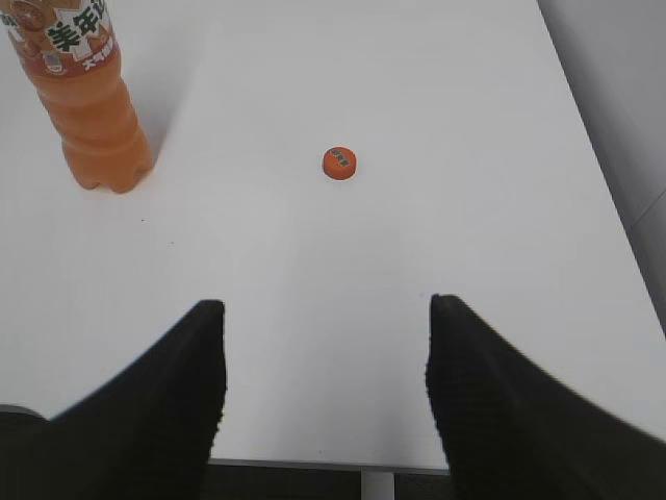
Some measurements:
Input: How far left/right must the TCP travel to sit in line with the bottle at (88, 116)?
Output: 5.9 in to the left or so.
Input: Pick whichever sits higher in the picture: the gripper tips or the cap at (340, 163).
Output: The cap at (340, 163) is higher in the picture.
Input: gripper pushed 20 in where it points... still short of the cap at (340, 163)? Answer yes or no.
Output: no
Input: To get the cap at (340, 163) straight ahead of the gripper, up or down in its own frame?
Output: You'd move down.
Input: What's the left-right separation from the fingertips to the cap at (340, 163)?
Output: Approximately 0.6 in to the right.
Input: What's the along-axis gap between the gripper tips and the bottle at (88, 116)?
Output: Around 9.2 in forward.
